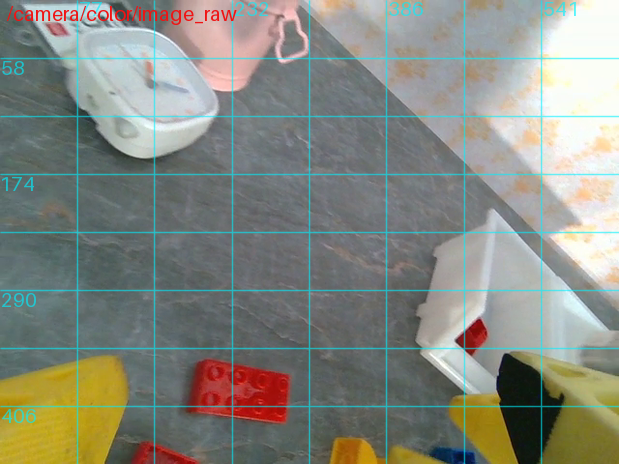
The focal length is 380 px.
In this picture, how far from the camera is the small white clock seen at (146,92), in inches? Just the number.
10.9
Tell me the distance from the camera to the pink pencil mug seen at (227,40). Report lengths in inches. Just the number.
12.6
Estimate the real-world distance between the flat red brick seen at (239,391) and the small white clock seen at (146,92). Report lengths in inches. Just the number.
8.7
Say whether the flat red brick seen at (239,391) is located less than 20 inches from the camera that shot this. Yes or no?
Yes.
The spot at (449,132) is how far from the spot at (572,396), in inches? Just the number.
23.5
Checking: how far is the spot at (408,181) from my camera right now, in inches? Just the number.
19.3
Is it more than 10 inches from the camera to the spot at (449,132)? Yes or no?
Yes.
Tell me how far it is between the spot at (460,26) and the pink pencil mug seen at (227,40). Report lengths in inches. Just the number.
13.5
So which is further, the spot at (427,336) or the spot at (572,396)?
spot at (427,336)
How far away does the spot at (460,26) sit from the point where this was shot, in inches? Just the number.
19.6
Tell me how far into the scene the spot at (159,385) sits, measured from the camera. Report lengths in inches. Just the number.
9.4
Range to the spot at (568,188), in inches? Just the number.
24.2
